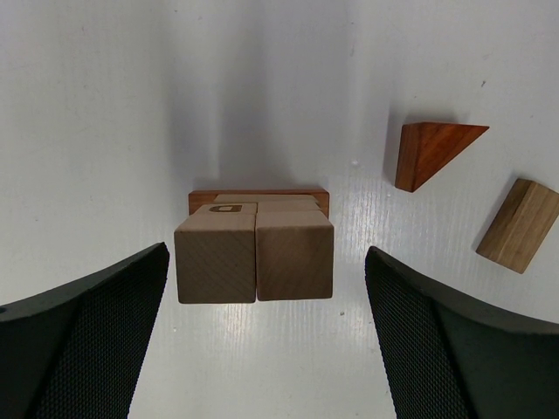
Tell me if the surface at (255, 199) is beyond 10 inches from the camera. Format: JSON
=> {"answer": false}
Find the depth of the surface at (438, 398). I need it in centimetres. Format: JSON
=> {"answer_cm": 8.0}
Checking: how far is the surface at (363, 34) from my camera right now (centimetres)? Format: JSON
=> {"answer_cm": 21.3}
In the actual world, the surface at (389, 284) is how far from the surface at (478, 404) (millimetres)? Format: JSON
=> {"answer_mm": 50}
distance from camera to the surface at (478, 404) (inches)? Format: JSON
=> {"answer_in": 2.7}
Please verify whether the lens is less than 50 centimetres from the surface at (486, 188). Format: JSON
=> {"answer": true}
